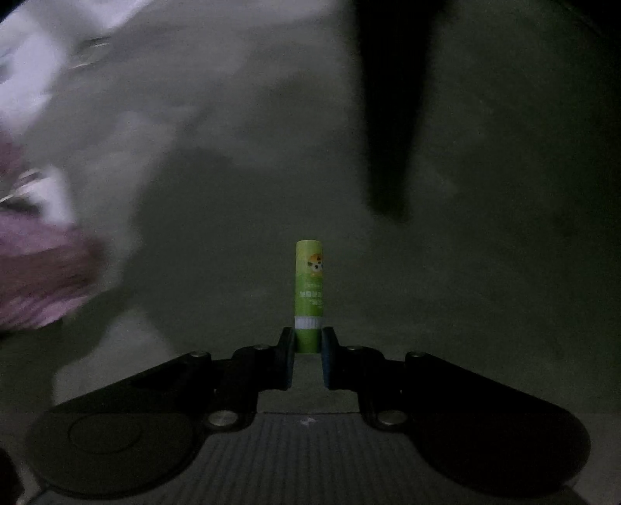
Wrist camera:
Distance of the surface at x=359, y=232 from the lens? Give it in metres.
0.211 metres
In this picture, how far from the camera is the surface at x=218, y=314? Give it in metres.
0.217 metres
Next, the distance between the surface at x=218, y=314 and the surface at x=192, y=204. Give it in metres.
0.093 metres
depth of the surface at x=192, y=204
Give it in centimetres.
22.6 centimetres
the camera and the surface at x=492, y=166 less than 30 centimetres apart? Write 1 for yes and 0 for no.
1
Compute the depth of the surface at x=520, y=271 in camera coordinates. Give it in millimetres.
190 millimetres
